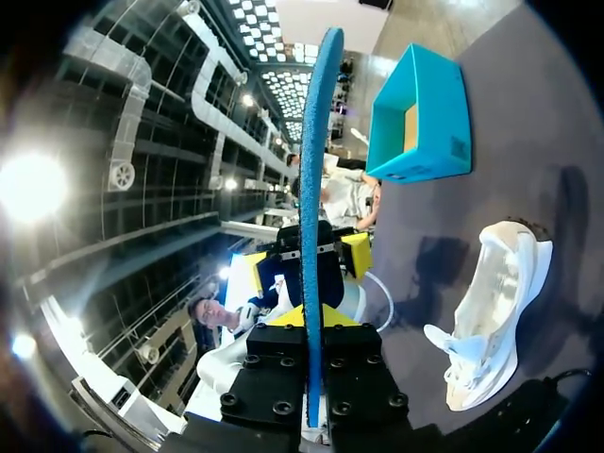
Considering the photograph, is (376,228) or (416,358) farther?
(376,228)

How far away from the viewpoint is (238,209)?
7.638 metres

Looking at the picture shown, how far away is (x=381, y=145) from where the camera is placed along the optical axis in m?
0.631

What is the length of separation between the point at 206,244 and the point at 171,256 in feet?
5.183

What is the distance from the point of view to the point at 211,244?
6.438 meters

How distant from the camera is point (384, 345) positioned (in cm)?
56.8

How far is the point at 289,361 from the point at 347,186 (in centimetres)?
163.9

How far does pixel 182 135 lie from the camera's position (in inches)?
164.55

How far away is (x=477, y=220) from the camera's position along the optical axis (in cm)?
28.2

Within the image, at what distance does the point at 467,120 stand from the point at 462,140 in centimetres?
6.0

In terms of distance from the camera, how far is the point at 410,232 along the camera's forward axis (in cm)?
56.3

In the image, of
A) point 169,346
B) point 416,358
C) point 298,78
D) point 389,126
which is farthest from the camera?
point 298,78

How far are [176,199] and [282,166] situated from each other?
446.5 centimetres

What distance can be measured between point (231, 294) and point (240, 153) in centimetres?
688.1

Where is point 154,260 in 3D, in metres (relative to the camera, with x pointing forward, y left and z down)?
(3.997, 4.319, 0.774)

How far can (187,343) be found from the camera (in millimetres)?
4812

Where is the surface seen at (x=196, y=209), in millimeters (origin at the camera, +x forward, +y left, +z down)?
(5782, 3970, -772)

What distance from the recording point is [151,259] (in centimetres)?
390.8

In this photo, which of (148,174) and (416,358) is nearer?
(416,358)

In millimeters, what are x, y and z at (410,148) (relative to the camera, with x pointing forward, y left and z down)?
(587, -326, -288)

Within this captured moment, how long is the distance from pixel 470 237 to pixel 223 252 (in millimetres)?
7845

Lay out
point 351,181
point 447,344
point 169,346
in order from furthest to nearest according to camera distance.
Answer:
point 169,346, point 351,181, point 447,344

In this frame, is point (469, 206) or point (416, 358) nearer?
point (469, 206)
